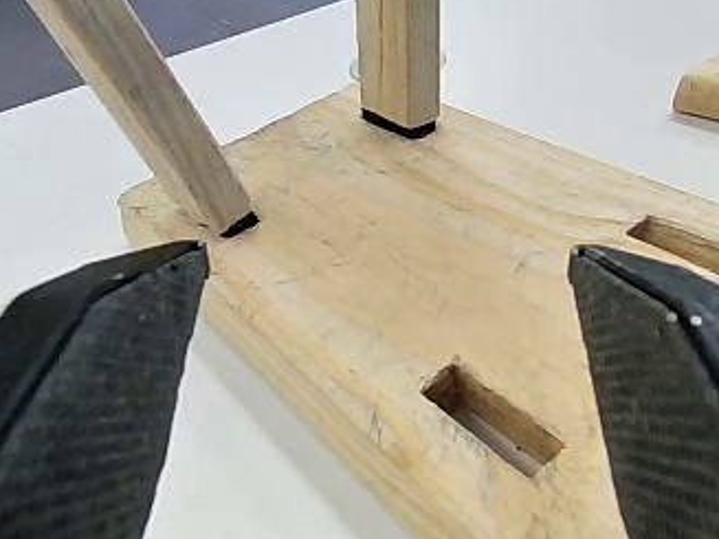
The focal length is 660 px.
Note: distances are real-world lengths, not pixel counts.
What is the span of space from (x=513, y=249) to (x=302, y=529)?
10.1cm

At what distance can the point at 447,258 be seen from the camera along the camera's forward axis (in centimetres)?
21.0

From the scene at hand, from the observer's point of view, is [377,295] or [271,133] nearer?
[377,295]

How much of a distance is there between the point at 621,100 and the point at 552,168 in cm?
11.2

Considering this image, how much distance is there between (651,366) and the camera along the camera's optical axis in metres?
0.071

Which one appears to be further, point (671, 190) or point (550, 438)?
point (671, 190)

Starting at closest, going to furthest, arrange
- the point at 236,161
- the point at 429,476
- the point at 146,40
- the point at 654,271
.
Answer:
the point at 654,271, the point at 429,476, the point at 146,40, the point at 236,161

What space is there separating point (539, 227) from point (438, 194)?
0.134 feet

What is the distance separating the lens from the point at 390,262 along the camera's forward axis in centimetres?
21.3

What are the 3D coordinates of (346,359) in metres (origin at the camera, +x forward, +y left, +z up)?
(0.183, 0.003, -0.024)

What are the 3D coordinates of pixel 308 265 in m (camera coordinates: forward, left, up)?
(0.218, 0.016, 0.002)

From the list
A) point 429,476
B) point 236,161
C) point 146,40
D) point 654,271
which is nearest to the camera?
point 654,271

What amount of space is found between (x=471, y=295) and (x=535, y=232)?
0.120 ft

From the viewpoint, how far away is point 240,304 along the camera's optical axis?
210mm

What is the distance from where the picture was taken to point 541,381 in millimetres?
167

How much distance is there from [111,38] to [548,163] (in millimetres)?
153

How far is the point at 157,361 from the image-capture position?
0.281 feet

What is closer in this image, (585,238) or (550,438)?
(550,438)

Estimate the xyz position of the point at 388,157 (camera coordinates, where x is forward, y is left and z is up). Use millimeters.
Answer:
(265, -12, 45)

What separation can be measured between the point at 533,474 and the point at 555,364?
1.11 inches

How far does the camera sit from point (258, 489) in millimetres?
190

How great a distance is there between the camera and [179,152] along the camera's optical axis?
0.214 metres

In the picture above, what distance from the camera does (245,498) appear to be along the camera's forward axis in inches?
7.43
